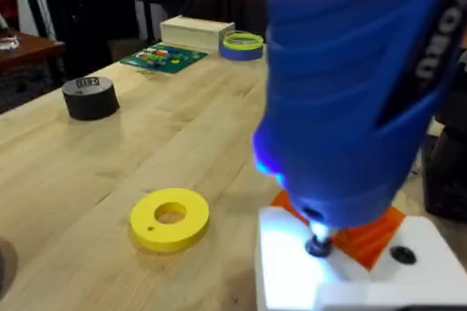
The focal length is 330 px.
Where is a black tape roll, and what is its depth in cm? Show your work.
Pixel: (91, 96)
Opposite edges: (66, 104), (114, 91)
Size in the image = √((114 - 66)² + (104 - 91)²) = 50 px
Physical size ≈ 8.3 cm
Distance from the camera = focal length · physical size / size in the image = 330 · 8.3 / 50 = 54.8 cm
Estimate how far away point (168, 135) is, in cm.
55.3
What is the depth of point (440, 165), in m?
0.44
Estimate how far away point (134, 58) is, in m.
0.85
